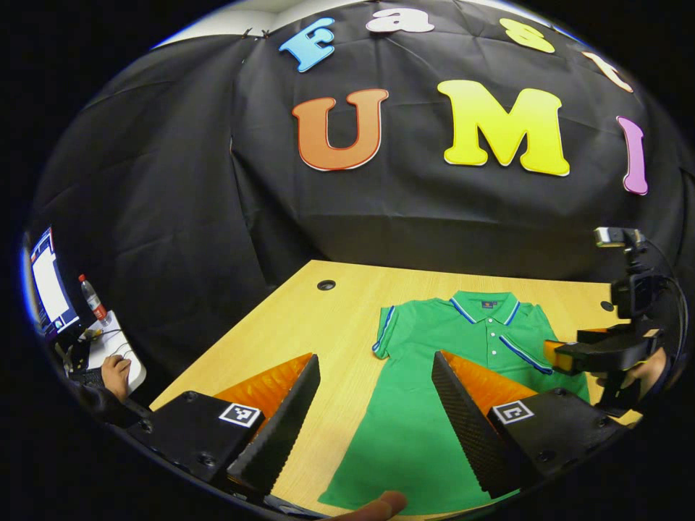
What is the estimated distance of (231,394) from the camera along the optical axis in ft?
0.28

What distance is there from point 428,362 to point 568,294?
1.540 ft

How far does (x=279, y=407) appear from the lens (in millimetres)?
81

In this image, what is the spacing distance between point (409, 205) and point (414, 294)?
0.26 meters

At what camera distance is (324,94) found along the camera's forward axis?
1.721ft

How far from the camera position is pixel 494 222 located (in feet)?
1.62

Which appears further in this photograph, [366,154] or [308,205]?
[308,205]

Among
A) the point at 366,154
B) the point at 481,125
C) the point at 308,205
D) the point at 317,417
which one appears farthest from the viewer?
the point at 308,205

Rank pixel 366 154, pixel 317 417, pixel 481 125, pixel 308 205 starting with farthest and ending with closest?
pixel 308 205, pixel 366 154, pixel 481 125, pixel 317 417

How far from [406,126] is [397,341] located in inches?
22.76

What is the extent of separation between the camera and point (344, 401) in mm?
302

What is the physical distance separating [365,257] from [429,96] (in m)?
0.57

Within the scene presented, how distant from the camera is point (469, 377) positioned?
0.10 m

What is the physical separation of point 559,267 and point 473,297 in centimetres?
31.4

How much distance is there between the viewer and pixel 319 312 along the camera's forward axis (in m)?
0.54

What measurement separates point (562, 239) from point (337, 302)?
2.118 ft

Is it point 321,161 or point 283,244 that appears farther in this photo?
point 283,244

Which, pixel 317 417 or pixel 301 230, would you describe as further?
pixel 301 230

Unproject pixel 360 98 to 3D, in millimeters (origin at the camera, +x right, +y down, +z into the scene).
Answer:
(15, -514, 498)

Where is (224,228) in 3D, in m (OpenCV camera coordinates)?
(-0.416, -0.122, 0.697)

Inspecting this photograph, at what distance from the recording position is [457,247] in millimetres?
573

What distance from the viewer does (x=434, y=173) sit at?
1.685 ft

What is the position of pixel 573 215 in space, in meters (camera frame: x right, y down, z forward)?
(0.594, -0.147, 0.382)
